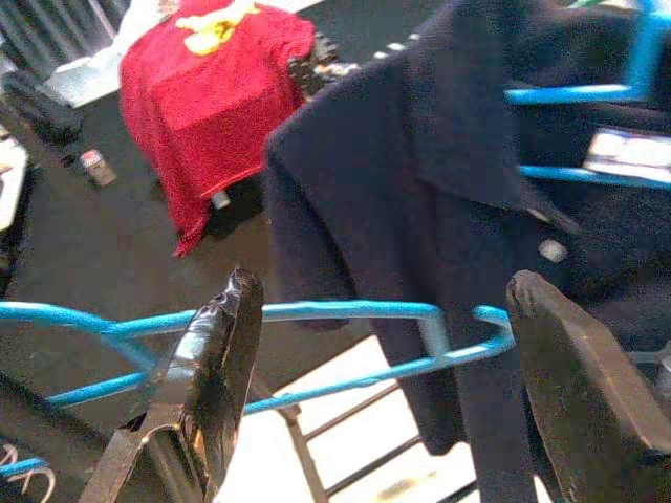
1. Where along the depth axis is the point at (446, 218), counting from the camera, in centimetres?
25.8
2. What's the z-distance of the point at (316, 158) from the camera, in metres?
0.271
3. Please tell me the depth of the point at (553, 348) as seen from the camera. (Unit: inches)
3.2
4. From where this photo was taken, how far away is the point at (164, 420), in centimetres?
6.4
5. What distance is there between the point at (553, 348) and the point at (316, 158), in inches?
8.3
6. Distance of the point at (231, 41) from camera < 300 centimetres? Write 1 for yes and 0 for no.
1
